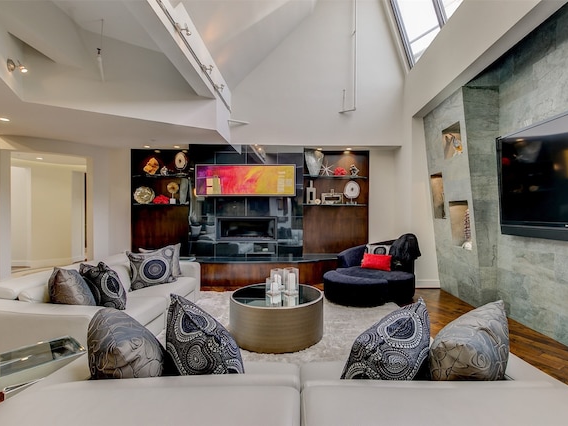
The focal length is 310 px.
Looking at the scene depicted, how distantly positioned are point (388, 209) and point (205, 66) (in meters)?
4.15

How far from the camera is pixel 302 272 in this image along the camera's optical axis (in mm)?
5295

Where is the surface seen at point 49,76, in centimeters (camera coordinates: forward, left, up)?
(353, 258, 151)

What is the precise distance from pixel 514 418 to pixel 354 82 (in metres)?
5.53

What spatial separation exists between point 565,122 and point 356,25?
401 cm

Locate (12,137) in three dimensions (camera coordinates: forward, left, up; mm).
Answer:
(5192, 4389, 1224)

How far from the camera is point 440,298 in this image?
4412mm

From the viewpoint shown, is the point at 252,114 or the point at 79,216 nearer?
the point at 252,114

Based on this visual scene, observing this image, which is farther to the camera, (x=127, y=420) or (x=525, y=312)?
(x=525, y=312)

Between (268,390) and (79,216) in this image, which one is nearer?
(268,390)

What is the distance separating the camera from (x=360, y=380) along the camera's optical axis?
1.16 metres

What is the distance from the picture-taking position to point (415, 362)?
1.19 m

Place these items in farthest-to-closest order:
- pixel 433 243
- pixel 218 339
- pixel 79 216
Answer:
1. pixel 79 216
2. pixel 433 243
3. pixel 218 339

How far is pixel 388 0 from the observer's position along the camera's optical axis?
5073 millimetres

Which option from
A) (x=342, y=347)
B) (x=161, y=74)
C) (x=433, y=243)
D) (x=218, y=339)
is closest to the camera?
(x=218, y=339)

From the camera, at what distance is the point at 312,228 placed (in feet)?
20.6

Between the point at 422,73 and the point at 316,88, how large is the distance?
5.82ft

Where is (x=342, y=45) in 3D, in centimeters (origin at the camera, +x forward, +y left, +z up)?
(556, -105, 299)

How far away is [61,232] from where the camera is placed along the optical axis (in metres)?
7.35

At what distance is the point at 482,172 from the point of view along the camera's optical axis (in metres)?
3.71

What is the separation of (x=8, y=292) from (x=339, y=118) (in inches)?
197

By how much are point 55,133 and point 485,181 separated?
6201 millimetres

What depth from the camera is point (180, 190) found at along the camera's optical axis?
640 cm
